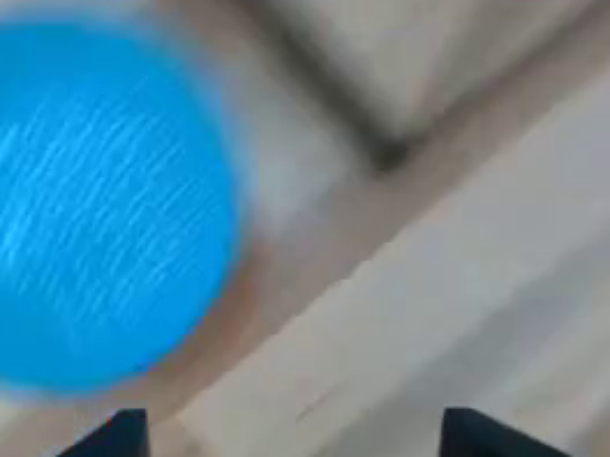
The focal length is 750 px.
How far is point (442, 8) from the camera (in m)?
0.243
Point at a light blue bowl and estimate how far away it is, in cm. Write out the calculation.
Pixel: (51, 204)
Endpoints: (51, 12), (51, 391)
Size in pixels = 391 − 12 = 379 px
Physical size ≈ 12.1 cm
Depth = focal length × physical size / size in pixels = 750 × 12.1 / 379 = 23.9 cm
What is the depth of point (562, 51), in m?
0.283
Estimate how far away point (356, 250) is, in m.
0.289
